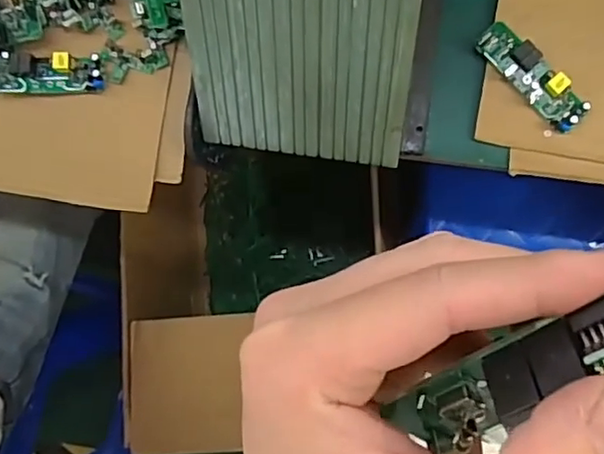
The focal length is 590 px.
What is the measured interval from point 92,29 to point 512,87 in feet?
1.304

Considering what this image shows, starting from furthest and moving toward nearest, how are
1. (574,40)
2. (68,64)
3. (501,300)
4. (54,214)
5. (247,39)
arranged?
(54,214), (68,64), (574,40), (247,39), (501,300)

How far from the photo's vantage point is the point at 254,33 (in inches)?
17.80

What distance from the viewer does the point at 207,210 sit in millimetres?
1320

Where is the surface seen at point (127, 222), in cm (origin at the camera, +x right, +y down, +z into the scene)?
(-28.0, -0.9, 97.2)

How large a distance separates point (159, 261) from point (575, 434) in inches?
39.85

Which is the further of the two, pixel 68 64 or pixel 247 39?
pixel 68 64

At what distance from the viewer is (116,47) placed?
562mm

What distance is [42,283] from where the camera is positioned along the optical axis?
79.1 centimetres

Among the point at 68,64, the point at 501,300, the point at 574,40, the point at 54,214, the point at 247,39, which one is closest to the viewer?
the point at 501,300

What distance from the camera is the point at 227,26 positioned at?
45.3 centimetres

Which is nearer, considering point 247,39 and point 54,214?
point 247,39

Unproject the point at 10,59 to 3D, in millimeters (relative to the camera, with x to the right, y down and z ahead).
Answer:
(-275, -159, 566)

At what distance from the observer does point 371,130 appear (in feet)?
1.642

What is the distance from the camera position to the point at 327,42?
444 millimetres

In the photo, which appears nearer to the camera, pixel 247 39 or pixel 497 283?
pixel 497 283

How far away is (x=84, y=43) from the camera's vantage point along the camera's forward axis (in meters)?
0.567

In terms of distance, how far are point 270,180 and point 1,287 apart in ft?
1.935

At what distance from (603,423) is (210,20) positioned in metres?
0.419

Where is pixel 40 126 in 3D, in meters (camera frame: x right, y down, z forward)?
(-0.248, -0.097, 0.572)

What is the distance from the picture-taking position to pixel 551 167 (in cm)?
50.9

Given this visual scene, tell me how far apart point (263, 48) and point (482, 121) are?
206mm

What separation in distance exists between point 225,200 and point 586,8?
36.47 inches
